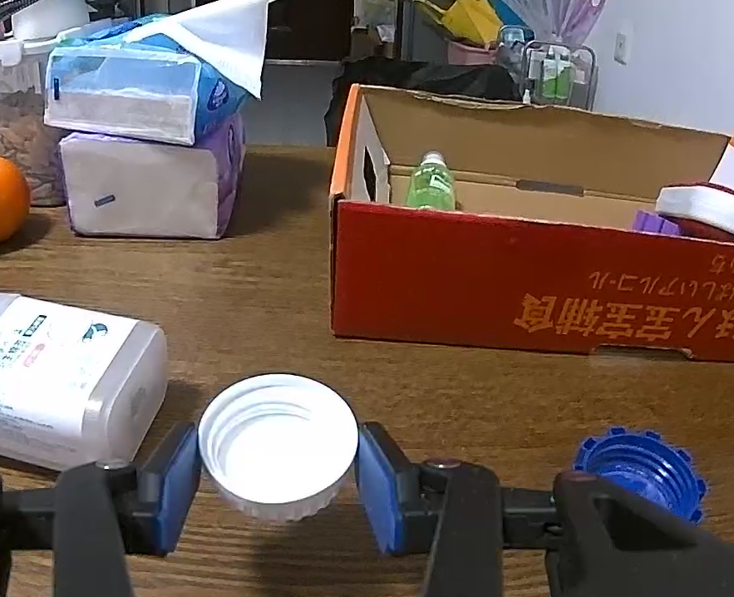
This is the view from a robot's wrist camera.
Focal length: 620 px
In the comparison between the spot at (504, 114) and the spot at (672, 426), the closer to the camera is the spot at (672, 426).
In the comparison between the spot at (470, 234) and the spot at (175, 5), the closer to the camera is the spot at (470, 234).
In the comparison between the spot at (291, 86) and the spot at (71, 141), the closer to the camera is the spot at (71, 141).
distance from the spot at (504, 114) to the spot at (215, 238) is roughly 242 millimeters
